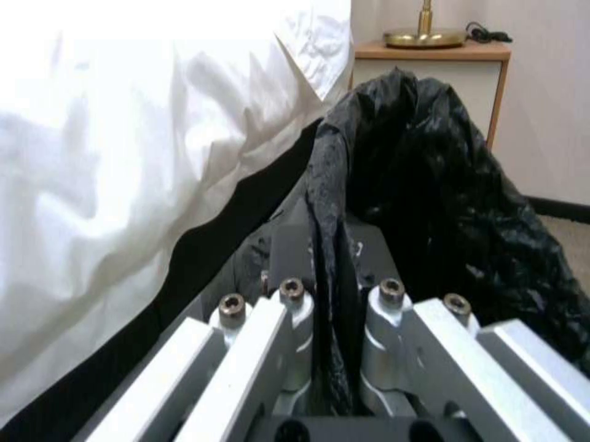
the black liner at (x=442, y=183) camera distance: 9in.
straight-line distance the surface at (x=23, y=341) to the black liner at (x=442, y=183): 14in.
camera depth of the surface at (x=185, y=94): 14in.
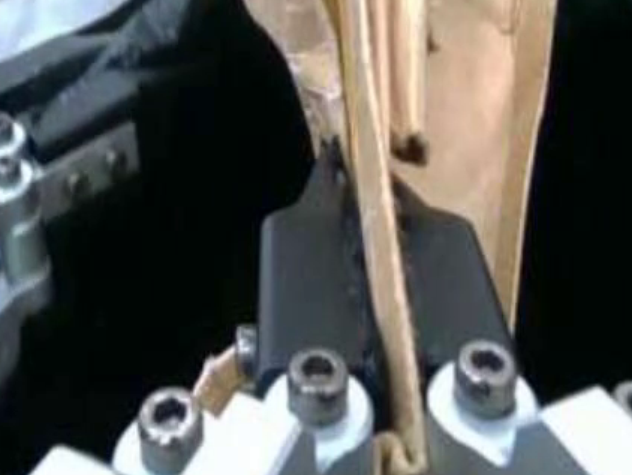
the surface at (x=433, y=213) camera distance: 5in.
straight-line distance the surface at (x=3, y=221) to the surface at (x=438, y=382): 4in.
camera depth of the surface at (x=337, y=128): 5in.
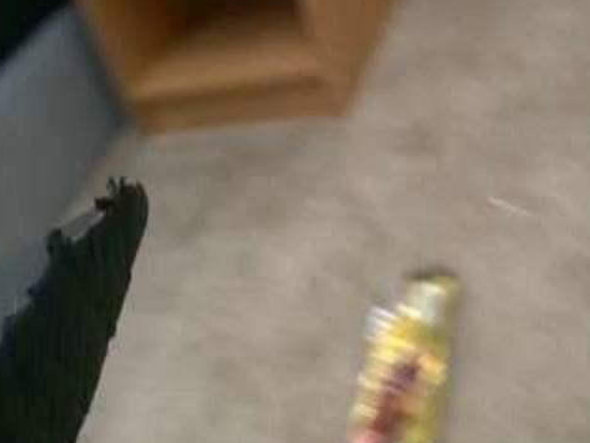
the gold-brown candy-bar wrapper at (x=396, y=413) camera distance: 21in.
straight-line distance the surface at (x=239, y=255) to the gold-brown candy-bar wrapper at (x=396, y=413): 12in.
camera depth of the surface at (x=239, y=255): 31in.
